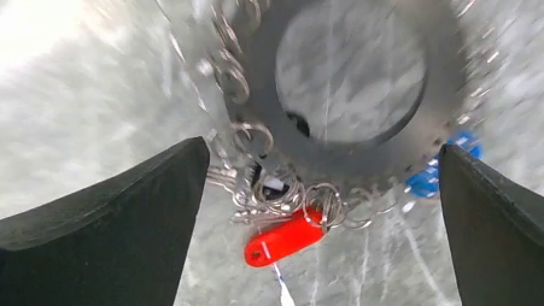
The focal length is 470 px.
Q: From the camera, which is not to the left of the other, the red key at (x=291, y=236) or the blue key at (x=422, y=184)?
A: the blue key
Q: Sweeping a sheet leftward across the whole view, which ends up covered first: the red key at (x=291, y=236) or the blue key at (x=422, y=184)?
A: the blue key
